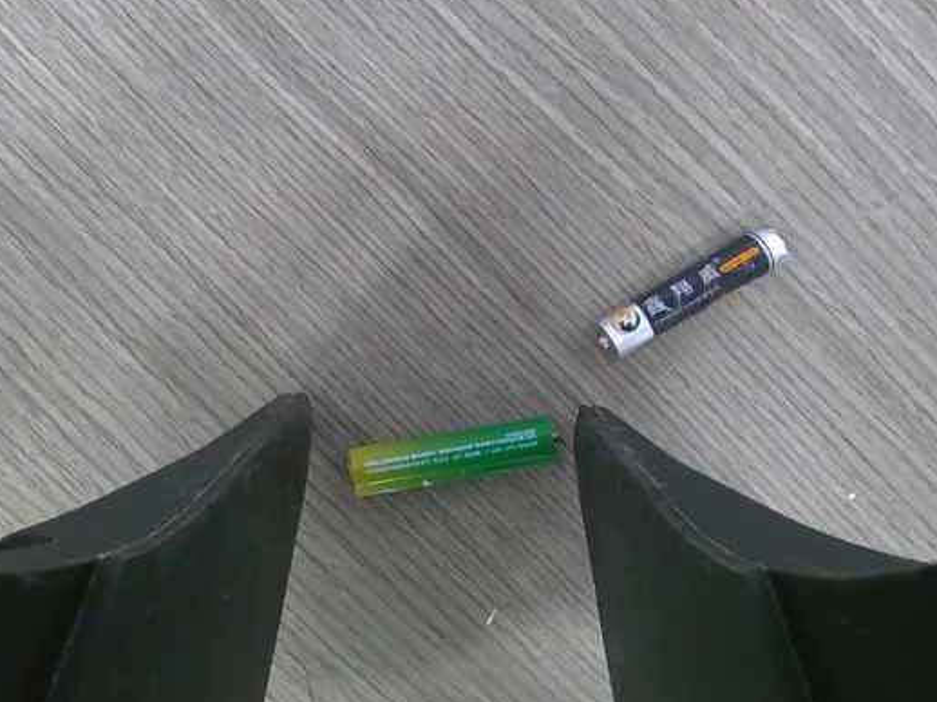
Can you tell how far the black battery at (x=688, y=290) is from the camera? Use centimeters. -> ~14.5 centimeters.
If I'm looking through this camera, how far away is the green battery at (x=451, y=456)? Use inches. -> ~5.7 inches.
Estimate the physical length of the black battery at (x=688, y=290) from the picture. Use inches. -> ~1.7 inches.
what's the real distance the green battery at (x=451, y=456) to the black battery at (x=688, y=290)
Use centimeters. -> ~5.9 centimeters.
